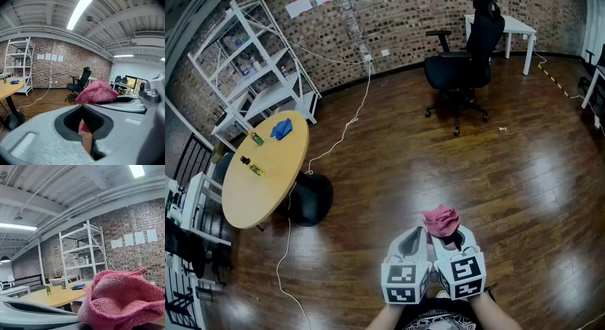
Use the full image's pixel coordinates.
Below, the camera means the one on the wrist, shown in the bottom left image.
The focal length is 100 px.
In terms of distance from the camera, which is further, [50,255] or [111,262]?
[50,255]

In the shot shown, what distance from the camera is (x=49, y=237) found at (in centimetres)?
436.1

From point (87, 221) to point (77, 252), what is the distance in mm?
1146

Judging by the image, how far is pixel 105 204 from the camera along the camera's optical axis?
277.1 cm

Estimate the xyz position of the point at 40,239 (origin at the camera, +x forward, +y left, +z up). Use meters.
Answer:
(4.772, 1.920, 0.410)

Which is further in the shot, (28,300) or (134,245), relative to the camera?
(134,245)

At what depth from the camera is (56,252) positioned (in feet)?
13.104

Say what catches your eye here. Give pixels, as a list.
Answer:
- bunched pink cloth (119, 299)

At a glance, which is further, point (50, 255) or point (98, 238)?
point (50, 255)

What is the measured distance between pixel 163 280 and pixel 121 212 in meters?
1.991

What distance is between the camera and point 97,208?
115.29 inches

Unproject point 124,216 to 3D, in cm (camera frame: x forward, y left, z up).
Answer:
(238.8, -102.4, 83.6)

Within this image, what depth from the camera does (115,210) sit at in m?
2.565

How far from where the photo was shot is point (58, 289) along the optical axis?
140.4 cm

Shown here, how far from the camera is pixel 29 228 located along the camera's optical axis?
3155 millimetres

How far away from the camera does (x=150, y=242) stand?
1.938 metres

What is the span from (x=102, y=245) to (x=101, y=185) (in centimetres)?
143.6

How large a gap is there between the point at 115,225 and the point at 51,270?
121.81 inches
